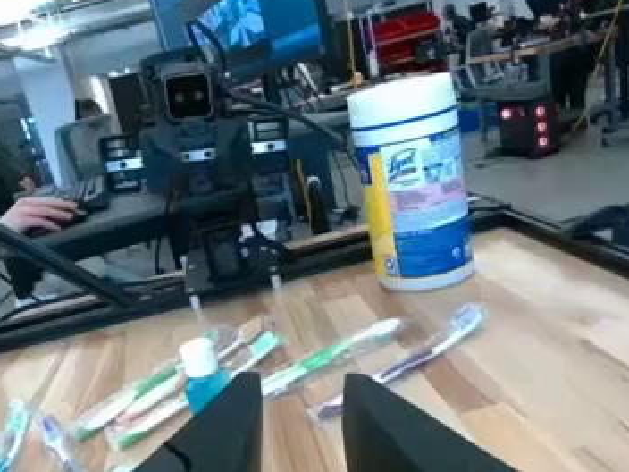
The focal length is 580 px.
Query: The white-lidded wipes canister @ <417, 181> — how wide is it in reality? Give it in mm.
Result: 100
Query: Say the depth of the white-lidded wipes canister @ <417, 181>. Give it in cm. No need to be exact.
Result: 58
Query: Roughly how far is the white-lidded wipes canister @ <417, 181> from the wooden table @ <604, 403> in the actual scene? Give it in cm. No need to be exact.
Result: 28
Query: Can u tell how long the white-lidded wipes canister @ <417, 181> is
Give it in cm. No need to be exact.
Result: 21
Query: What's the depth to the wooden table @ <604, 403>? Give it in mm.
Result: 383
